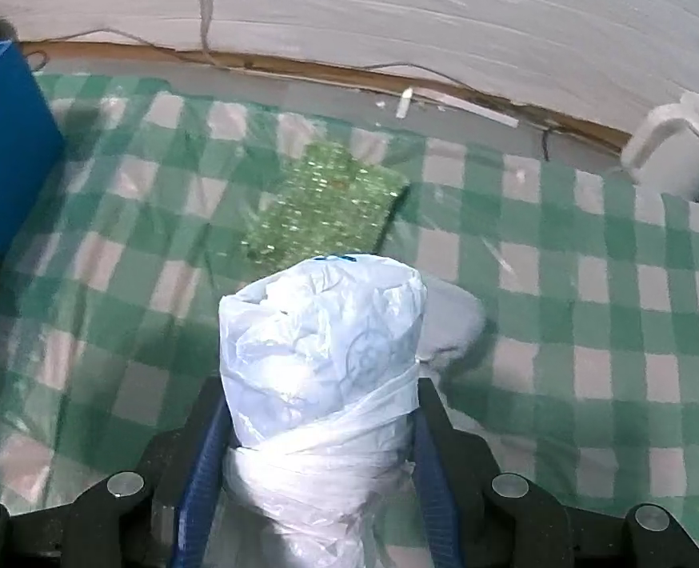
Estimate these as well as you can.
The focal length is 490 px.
Compute the depth of pixel (266, 214) in camera coordinates.
About 314 mm

distance camera pixel (583, 550)
About 65 mm

depth from camera for pixel (79, 472)
About 234 mm

